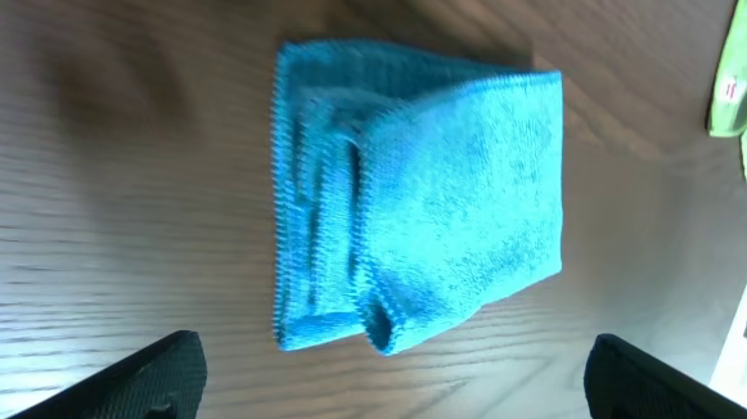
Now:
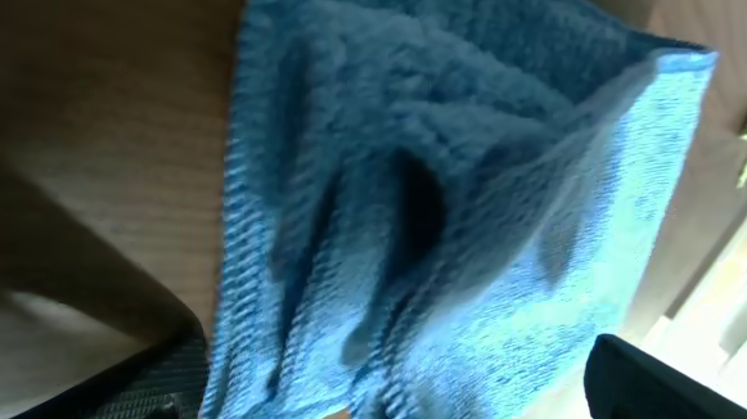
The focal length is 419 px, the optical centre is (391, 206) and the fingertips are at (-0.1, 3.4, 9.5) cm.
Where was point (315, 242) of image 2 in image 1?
[316, 191]
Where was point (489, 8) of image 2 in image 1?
[397, 77]
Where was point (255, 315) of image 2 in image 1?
[297, 248]
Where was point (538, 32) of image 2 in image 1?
[435, 84]
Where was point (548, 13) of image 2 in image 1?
[437, 73]
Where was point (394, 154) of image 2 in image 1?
[344, 143]
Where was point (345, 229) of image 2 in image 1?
[329, 182]
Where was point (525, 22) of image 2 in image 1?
[423, 80]
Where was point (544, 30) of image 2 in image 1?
[439, 82]
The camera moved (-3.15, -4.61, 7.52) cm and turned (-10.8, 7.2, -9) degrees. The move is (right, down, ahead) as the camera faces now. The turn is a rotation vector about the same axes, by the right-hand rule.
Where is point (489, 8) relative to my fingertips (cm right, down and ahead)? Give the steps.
Match in image 1: (397, 77)
Lens distortion: small
With the camera's turn undone = (397, 77) rotated by (10.8, -7.2, 9) degrees = (371, -18)
Shift in x = 371 - 489 = -118 px
Pixels from centre = 371 - 391 = -20 px
Depth = (focal length × move right - pixels from centre × move ahead) / shift = (419 × (-3.15) - (-20) × 7.52) / (-118) = (-1319.85 - (-150.4)) / (-118) = -1169.45 / (-118) = 9.9 cm
Right of the camera = (x - centre x) × depth / focal length = (489 - 391) × 9.9 / 419 = 2.3 cm
Down from the camera = (y - centre y) × depth / focal length = (8 - 206) × 9.9 / 419 = -4.7 cm
From the fingertips = (right, down, depth) - fingertips = (2.3, -4.7, 9.9) - (-0.1, 3.4, 9.5) = (2.4, -8.1, 0.4) cm
Would closing now pinch that exact spot? no
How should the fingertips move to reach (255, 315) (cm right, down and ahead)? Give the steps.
Match in image 1: (297, 248)
Lens distortion: small
With the camera's turn undone = (297, 248) rotated by (10.8, -7.2, 9) degrees = (240, 149)
Shift in y = 149 - 315 = -166 px
Pixels from centre = 149 - 206 = -57 px
Depth = (focal length × move down - pixels from centre × move ahead) / shift = (419 × (-4.61) - (-57) × 7.52) / (-166) = (-1931.59 - (-428.64)) / (-166) = -1502.95 / (-166) = 9.1 cm
Right of the camera = (x - centre x) × depth / focal length = (255 - 391) × 9.1 / 419 = -3.0 cm
Down from the camera = (y - centre y) × depth / focal length = (315 - 206) × 9.1 / 419 = 2.4 cm
From the fingertips = (right, down, depth) - fingertips = (-3.0, 2.4, 9.1) - (-0.1, 3.4, 9.5) = (-2.9, -1.0, -0.4) cm
Would closing now pinch that exact spot? maybe
